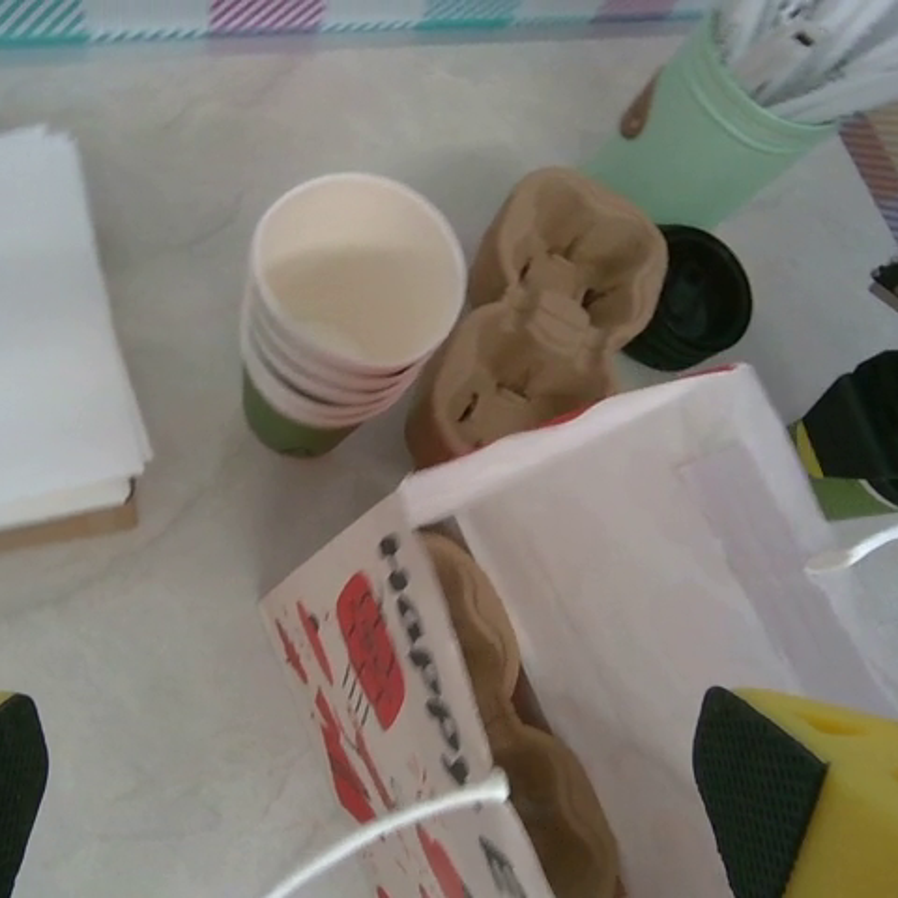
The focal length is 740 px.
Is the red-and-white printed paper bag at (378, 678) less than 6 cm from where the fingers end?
no
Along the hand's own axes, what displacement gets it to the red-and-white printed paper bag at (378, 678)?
0.4 cm right, 9.0 cm down and 10.5 cm forward
